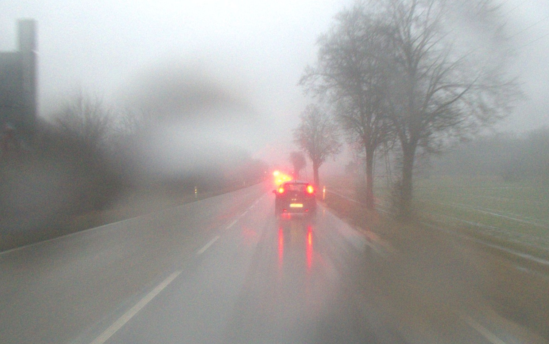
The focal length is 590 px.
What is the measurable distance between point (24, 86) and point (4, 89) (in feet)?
2.07

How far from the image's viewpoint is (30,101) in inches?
706

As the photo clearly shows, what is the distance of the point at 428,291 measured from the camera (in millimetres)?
8373

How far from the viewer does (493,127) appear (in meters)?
24.4

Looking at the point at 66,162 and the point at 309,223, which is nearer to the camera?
the point at 309,223

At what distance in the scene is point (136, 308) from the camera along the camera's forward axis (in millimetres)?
7091

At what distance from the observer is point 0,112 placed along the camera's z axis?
710 inches

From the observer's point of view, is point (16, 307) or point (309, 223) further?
point (309, 223)

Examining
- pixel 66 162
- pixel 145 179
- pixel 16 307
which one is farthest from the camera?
pixel 145 179

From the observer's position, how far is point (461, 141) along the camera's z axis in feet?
74.4

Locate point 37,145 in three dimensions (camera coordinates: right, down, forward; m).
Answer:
(-7.10, -0.75, 17.96)

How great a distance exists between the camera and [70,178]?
2993 centimetres

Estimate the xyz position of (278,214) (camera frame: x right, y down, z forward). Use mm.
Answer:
(175, 1518, 22424)

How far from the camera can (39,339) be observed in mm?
5753

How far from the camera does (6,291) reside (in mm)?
8066

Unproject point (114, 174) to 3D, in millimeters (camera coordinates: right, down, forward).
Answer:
(-10027, 125, 37428)

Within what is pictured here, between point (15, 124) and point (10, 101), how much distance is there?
0.70 meters

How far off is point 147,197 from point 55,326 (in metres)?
37.8

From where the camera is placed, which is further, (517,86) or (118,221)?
(517,86)

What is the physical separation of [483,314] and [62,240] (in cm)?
1092

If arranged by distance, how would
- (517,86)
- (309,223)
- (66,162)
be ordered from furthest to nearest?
(66,162)
(517,86)
(309,223)

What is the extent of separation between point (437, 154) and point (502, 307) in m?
16.3

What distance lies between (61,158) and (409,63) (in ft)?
57.0
